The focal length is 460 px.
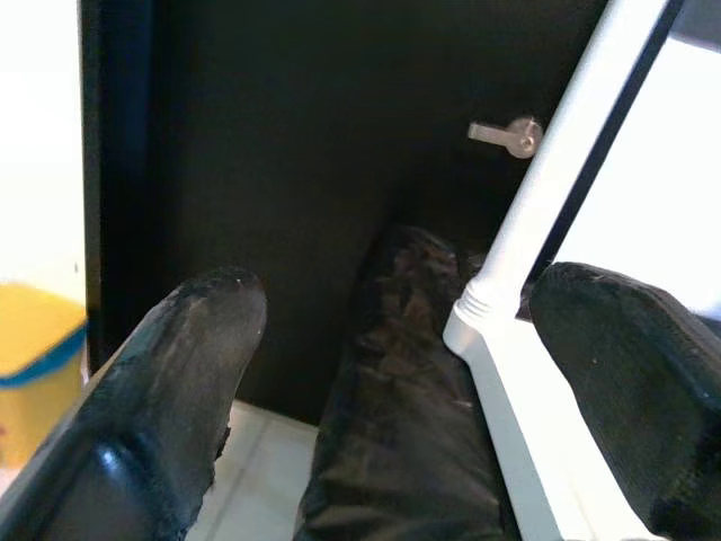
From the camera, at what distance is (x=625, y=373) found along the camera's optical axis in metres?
0.073

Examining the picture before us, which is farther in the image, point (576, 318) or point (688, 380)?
point (576, 318)

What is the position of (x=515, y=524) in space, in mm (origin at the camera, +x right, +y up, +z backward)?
(88, -155, -277)

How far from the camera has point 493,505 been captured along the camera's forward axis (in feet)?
0.938

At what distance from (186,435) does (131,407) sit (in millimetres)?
12

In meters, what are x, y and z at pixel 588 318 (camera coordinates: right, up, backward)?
(0.040, -0.008, -0.083)

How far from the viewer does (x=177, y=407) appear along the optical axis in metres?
0.063

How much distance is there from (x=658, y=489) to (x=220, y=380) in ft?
0.232

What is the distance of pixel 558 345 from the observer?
0.094m

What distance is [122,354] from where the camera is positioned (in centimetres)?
6.6

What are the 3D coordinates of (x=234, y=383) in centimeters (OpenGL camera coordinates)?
(-2.7, -2.2, -8.7)

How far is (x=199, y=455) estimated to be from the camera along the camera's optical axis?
2.82 inches

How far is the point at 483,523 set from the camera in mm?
272

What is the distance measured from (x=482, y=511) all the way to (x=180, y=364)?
271 millimetres

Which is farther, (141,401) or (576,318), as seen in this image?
(576,318)

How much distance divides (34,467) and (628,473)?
0.279ft

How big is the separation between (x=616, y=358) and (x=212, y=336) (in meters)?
0.067

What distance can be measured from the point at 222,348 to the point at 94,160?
2.421ft

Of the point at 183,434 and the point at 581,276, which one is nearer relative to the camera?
the point at 183,434

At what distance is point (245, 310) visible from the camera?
0.296 ft

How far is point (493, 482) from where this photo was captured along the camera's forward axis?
0.303m
